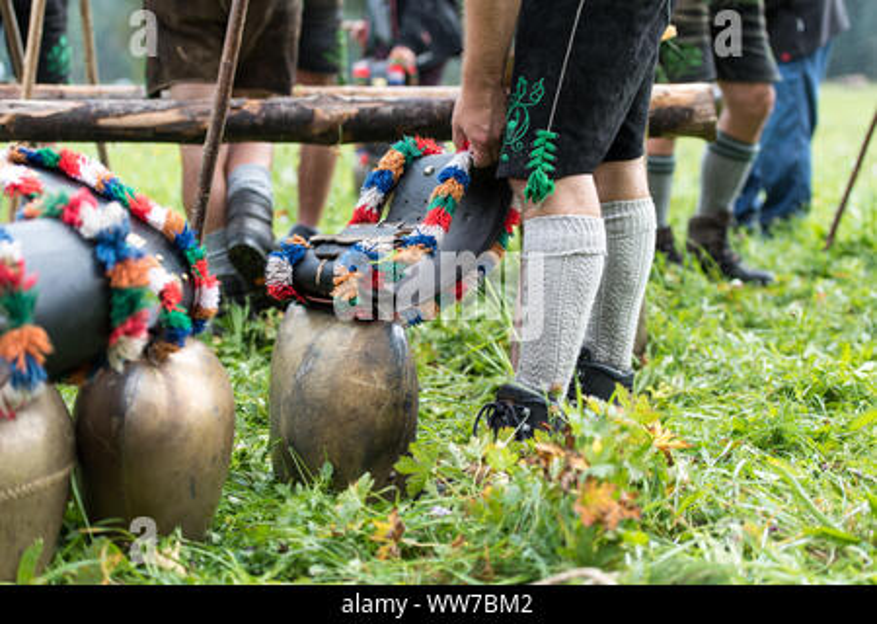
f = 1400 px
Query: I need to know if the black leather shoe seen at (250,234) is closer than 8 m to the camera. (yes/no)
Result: Yes.
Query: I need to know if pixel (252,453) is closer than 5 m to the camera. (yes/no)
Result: Yes.
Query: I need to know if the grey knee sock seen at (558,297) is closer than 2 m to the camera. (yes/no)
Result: No.
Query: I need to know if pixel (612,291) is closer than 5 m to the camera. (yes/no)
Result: Yes.
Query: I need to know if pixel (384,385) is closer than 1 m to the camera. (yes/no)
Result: No.
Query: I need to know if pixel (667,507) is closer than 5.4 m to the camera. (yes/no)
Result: Yes.
